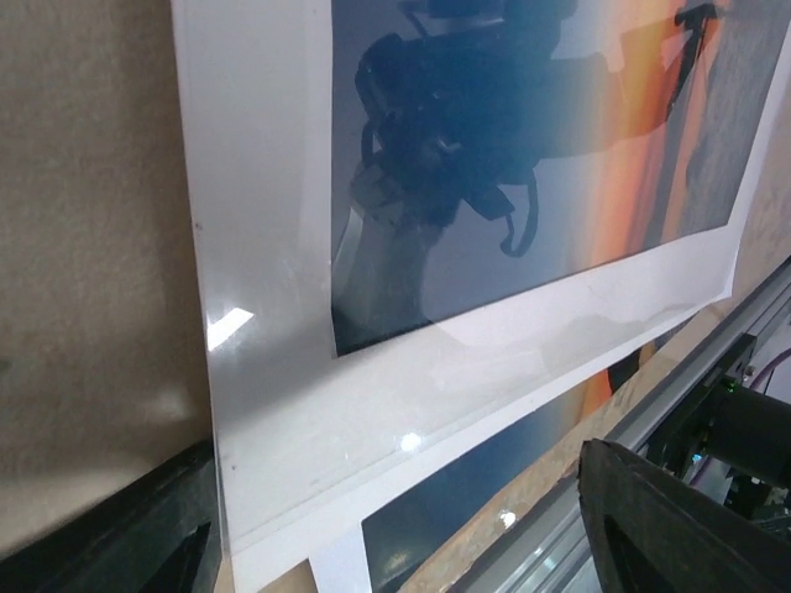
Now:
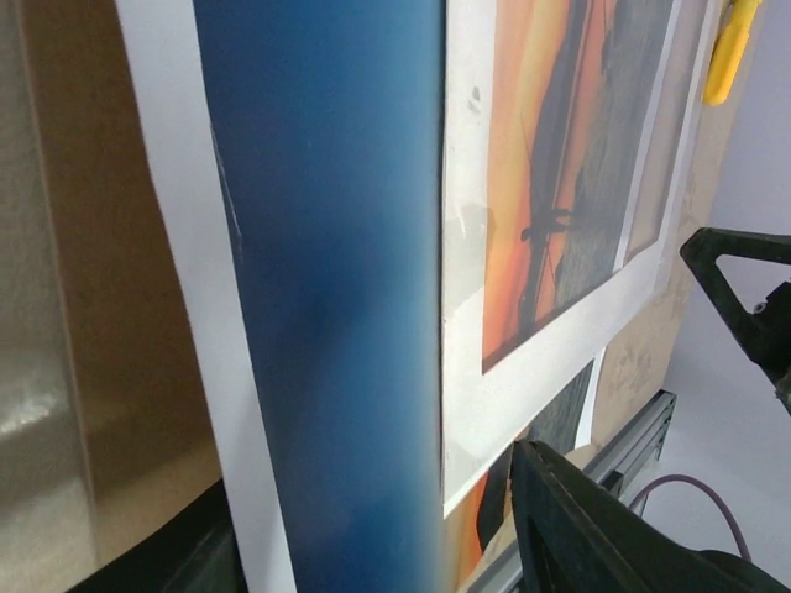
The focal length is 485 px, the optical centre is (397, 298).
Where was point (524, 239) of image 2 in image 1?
[679, 23]
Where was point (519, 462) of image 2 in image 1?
on the gripper
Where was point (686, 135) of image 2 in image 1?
out of view
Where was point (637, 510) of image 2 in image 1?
[763, 381]
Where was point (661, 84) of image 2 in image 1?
out of view
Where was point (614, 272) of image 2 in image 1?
[771, 84]
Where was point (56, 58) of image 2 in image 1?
out of view
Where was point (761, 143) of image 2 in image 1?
out of view
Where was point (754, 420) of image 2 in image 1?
out of view
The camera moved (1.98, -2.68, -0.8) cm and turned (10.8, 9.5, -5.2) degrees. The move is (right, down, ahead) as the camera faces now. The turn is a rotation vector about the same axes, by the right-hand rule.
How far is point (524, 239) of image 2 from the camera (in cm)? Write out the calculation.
Same point in image 1: (679, 23)
Lens distortion: small
With the camera's turn undone = (679, 23) rotated by (-10.8, -9.5, 5.2) degrees = (580, 167)
Shift in y = 167 − 239 = -72 px
Pixels from centre = 167 − 298 = -131 px
Depth = (focal length × move down − pixels from centre × move ahead) ÷ shift = (485 × (-2.68) − (-131) × (-0.8)) ÷ (-72) = (-1299.8 − 104.8) ÷ (-72) = -1404.6 ÷ (-72) = 19.5 cm
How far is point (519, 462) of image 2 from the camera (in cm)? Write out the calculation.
Same point in image 1: it moves with the camera, so can't triangulate
Estimated depth ≈ 8.9 cm
